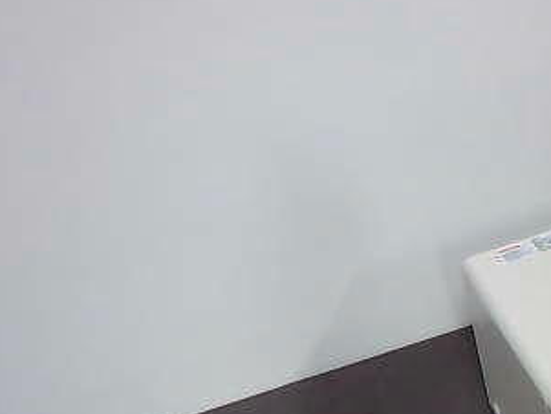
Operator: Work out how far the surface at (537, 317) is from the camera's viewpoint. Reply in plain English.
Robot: It's roughly 61.6 cm from the lens.
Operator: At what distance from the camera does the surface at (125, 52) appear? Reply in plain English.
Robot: Somewhere near 80.3 cm.
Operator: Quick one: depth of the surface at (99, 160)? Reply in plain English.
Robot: It's roughly 84.3 cm from the lens.
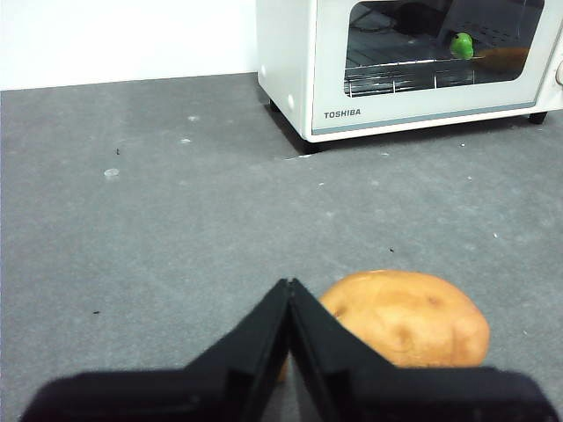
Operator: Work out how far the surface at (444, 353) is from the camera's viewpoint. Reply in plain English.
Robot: It's roughly 17.8 cm from the lens.
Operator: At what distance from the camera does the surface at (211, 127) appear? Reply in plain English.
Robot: Somewhere near 51.8 cm.
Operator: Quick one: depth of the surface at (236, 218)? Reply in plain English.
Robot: It's roughly 35.4 cm from the lens.
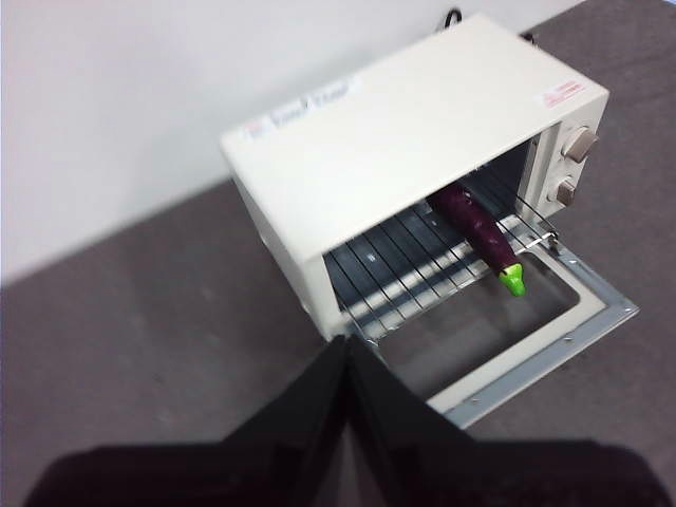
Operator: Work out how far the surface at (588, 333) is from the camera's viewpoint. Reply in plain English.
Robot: It's roughly 50.6 cm from the lens.
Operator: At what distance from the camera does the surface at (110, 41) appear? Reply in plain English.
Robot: Somewhere near 57.8 cm.
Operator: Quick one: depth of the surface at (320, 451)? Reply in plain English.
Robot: It's roughly 8.6 cm from the lens.
